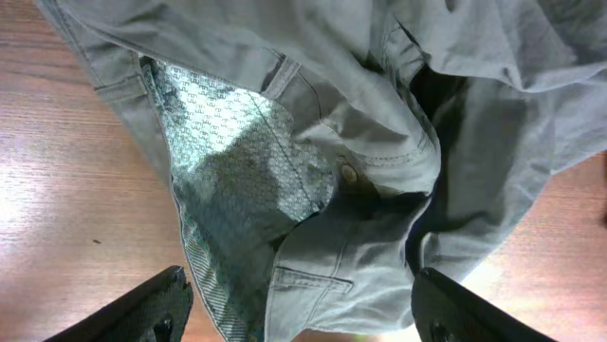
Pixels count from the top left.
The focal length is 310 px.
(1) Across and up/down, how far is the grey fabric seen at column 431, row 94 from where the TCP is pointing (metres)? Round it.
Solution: right: 0.09 metres; up: 0.03 metres
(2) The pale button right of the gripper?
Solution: yes
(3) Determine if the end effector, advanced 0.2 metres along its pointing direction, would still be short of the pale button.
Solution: no
